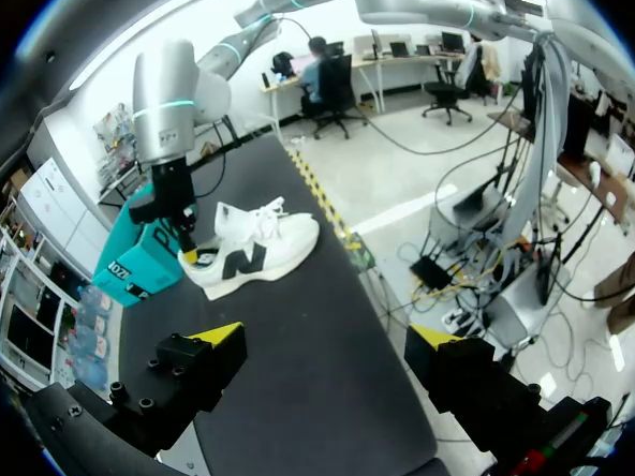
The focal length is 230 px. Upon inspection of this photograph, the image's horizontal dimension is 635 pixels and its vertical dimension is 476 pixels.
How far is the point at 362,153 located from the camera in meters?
2.084

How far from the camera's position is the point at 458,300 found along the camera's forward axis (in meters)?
0.869

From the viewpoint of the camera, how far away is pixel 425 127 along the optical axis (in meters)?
2.216

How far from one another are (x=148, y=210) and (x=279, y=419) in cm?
37.0

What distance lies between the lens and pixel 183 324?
1.377ft

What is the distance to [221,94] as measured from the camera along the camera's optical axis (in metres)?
0.315

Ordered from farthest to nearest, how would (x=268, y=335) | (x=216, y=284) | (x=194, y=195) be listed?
(x=216, y=284) > (x=268, y=335) > (x=194, y=195)

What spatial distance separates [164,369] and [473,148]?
2582 millimetres

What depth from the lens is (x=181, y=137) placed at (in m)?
0.254

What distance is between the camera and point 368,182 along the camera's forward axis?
1774 mm

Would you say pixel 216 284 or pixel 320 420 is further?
pixel 216 284

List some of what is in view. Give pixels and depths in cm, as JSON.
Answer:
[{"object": "shoe", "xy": [251, 254], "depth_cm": 40.4}]

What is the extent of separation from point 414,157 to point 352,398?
2.070 meters

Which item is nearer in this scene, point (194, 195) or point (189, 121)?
point (189, 121)

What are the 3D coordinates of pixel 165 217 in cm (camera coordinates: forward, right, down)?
(28.8, -23.1, -3.2)

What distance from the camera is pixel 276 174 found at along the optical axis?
70.6 centimetres

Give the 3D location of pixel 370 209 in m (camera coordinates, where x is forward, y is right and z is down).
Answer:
(1.564, 0.374, -0.202)

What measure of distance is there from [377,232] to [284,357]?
1190 mm
